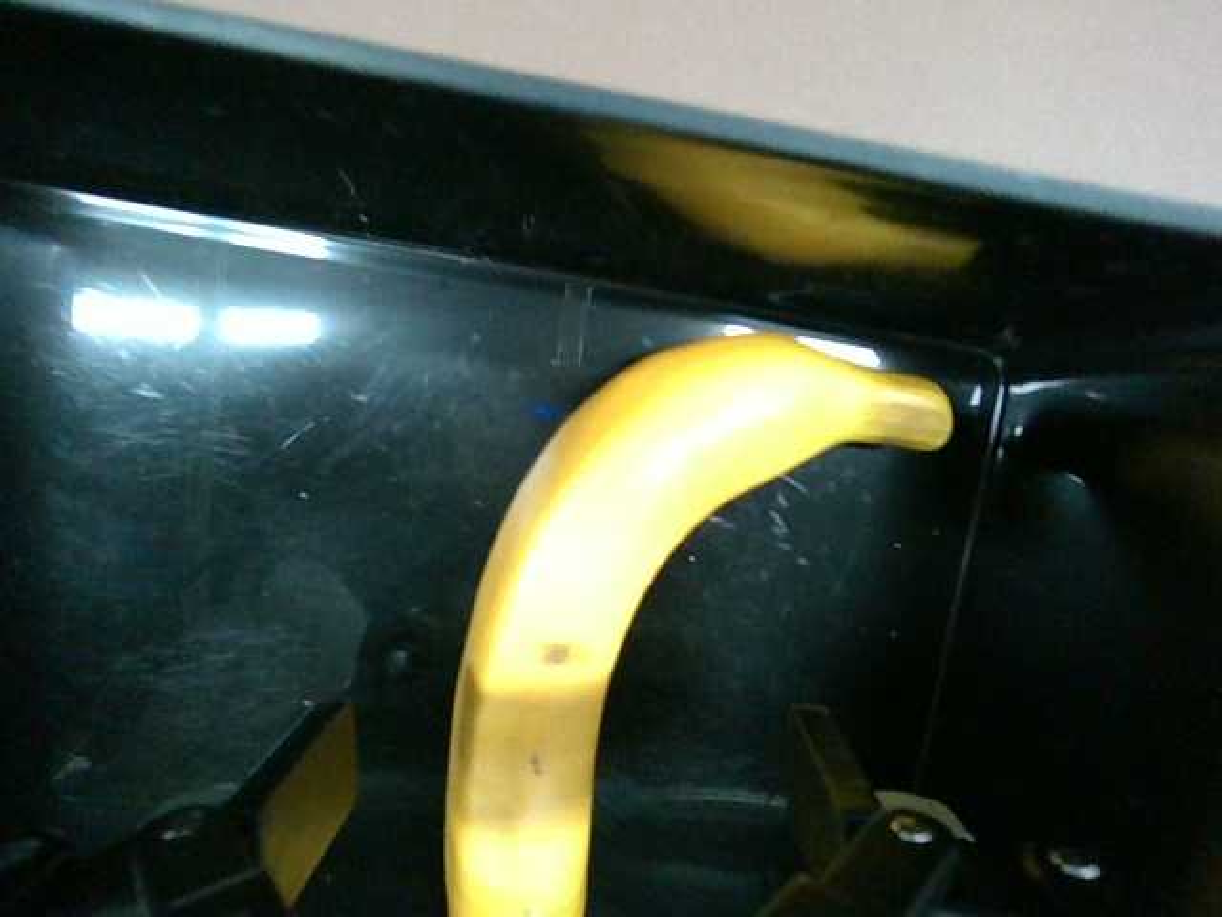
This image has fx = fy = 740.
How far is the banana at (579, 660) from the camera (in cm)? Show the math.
Real size ≈ 14.2 cm
Endpoints: (445, 835), (817, 350)
Size in pixels = √((817 − 445)² + (835 − 350)²) = 611 px
Distance from the camera = focal length × real size / size in pixels = 740 × 14.2 / 611 = 17.2 cm
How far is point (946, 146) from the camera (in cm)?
19.4
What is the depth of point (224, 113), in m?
0.112
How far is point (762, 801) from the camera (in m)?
0.212
